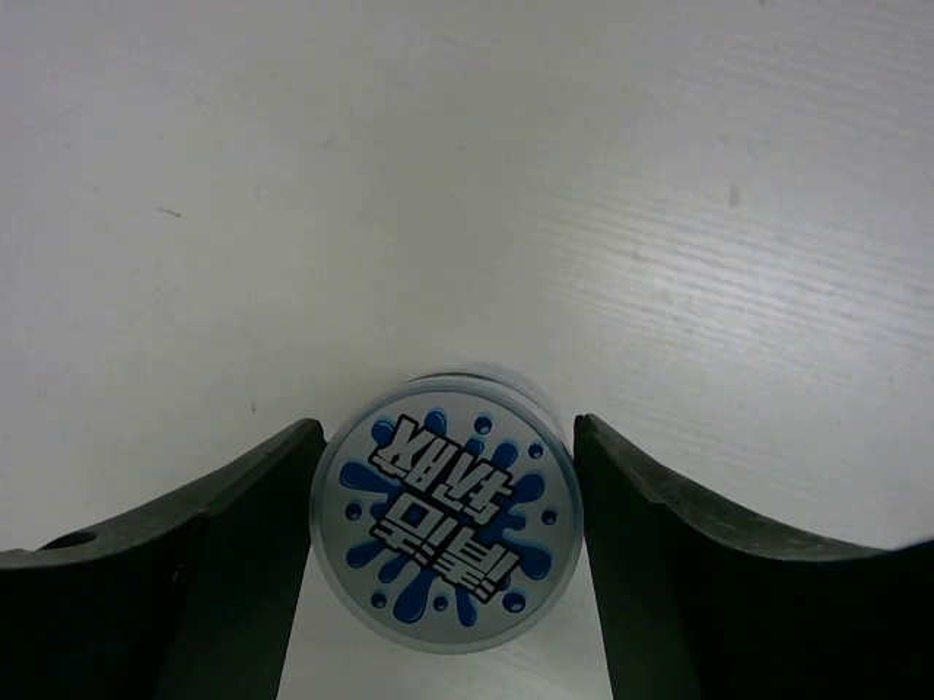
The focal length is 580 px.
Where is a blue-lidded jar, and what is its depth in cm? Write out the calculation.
Pixel: (448, 518)
Opposite edges: (395, 390), (500, 644)
Apparent size = √((500 − 395)² + (644 − 390)²) = 275 px
True size ≈ 6.2 cm
Depth = focal length × true size ÷ apparent size = 580 × 6.2 ÷ 275 = 13.1 cm
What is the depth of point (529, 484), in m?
0.130
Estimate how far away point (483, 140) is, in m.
0.204
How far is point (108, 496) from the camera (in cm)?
21.5
